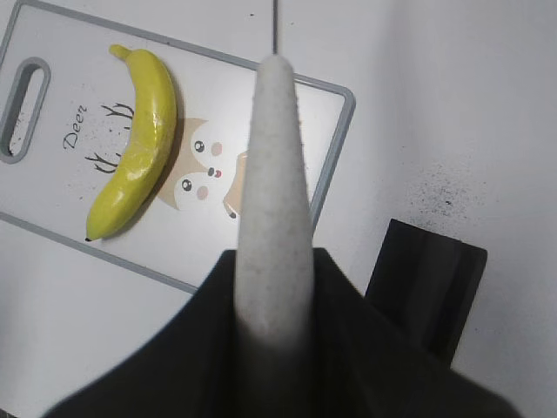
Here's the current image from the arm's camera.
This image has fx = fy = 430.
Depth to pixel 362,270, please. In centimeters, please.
38.2 cm

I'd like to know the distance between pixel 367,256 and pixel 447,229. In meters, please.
0.072 m

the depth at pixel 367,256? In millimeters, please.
381 mm

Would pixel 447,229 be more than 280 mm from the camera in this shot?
yes

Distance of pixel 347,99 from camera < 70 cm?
yes

